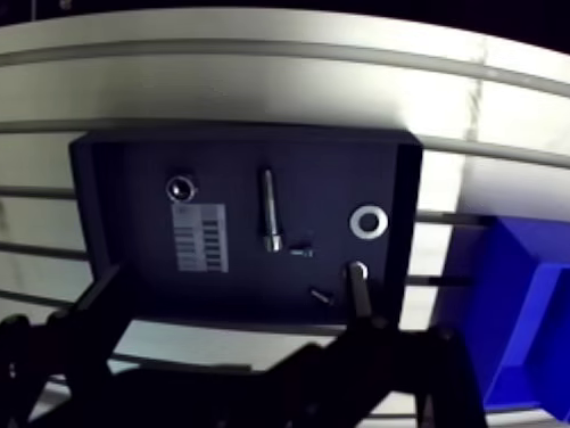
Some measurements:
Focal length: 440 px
Operator: Is the distance from the camera to pixel column 247, row 184 smaller than the distance from the camera to pixel column 519, row 266?
Robot: no
Operator: So how far away from us is pixel column 546, row 44 in this picture (centimeters)? Round it. Answer in a sentence.
Robot: Looking through the camera, pixel column 546, row 44 is about 23 cm away.
Operator: In this picture, how far from the camera is pixel column 535, row 159 (centimeters)? Round it. Answer in a sentence.
Robot: Looking through the camera, pixel column 535, row 159 is about 26 cm away.
